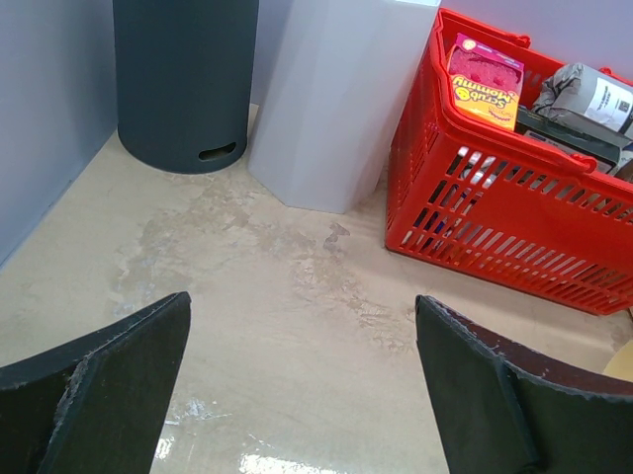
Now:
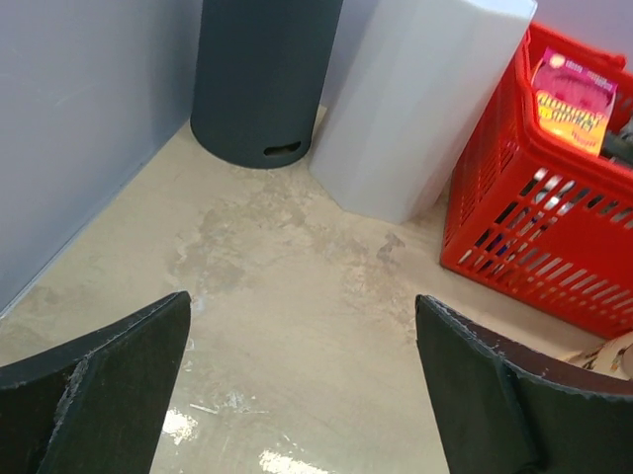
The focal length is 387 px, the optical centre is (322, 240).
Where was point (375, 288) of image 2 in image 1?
[325, 279]
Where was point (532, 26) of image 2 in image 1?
[442, 12]
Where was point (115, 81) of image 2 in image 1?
[25, 96]
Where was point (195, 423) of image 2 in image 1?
hidden
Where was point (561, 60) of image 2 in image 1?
[472, 44]
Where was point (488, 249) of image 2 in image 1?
[426, 228]
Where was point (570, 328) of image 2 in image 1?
[509, 292]
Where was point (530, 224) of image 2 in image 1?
[461, 200]
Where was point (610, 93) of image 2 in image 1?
[519, 71]
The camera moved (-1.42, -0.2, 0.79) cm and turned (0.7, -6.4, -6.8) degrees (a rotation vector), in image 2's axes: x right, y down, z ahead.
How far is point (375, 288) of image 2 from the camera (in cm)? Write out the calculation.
Match in image 1: (325, 279)
Lens distortion: small
With the camera's turn undone = (325, 279) rotated by (-0.7, 6.4, 6.8) degrees = (363, 287)
Parallax in x = 363 - 375 = -12 px
Pixels from centre = 363 - 322 = 41 px
Depth = (focal length × move right - pixels from centre × move ahead) / parallax = (387 × (-1.42) - 41 × 0.79) / (-12) = (-549.54 - 32.39) / (-12) = -581.93 / (-12) = 48.5 cm
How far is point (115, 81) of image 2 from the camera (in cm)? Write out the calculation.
Match in image 1: (25, 96)
Lens distortion: small
With the camera's turn undone = (25, 96) rotated by (-0.7, 6.4, 6.8) degrees = (106, 82)
Parallax in x = 106 - 115 = -9 px, too small to triangulate
Estimated depth ≈ 43.1 cm
